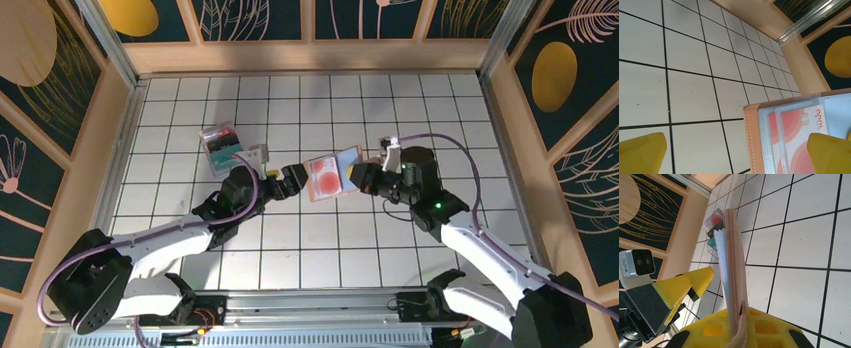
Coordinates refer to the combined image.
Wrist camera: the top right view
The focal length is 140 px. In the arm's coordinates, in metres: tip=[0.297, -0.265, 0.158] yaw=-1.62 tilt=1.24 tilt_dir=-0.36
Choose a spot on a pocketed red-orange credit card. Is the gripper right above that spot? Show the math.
Pocketed red-orange credit card: at (796, 134)
Going straight down, the gripper lands at: (657, 166)
Gap right in the picture: about 0.069 m
Gap up in the picture: about 0.018 m
Picture right, in the arm's axes = (cos(yaw), sin(yaw)) = (cos(-1.62), sin(-1.62)) = (-0.049, -0.999)
Picture up, in the arm's axes = (-sin(yaw), cos(yaw)) = (0.999, -0.049)
Move = gap right * picture right + gap up * picture up = 0.069 * (-0.049, -0.999) + 0.018 * (0.999, -0.049) = (0.015, -0.070) m
New position = tip + move = (0.297, -0.265) + (0.015, -0.070) = (0.312, -0.335) m
Distance to move = sqrt(0.015^2 + (-0.070)^2) = 0.072 m
Lined up (within 0.02 m)? 0.072 >= 0.02, so no
